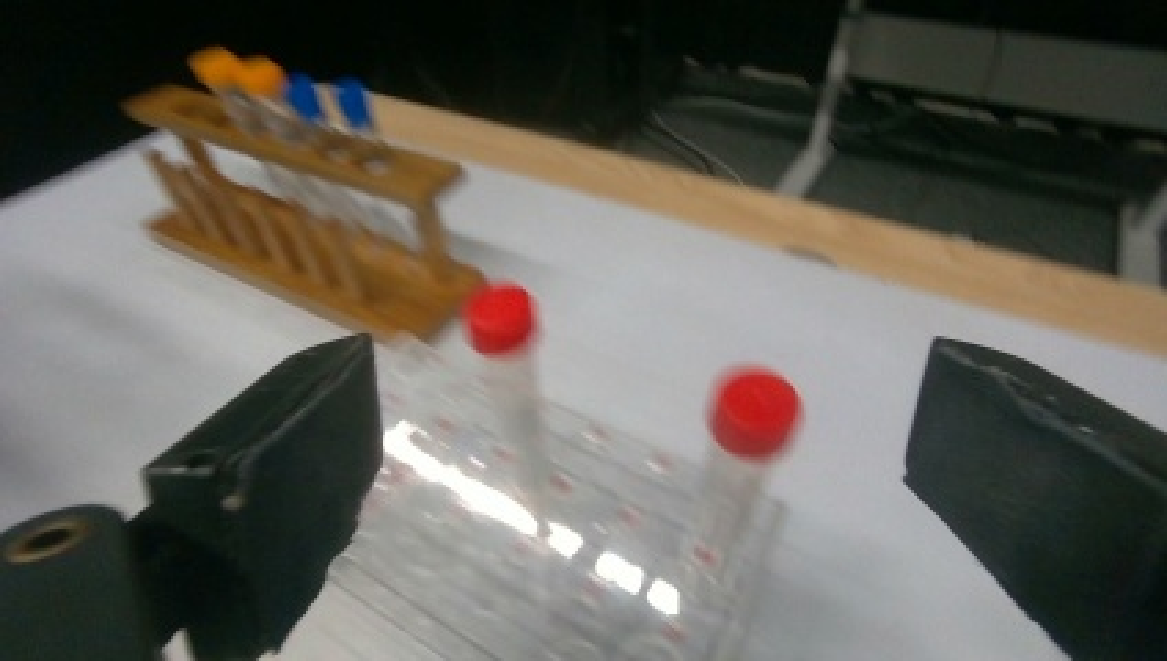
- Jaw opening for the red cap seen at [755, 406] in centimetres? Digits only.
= 1.7
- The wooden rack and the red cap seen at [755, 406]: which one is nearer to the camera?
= red cap
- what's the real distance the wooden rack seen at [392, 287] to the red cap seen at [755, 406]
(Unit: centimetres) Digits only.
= 26.2
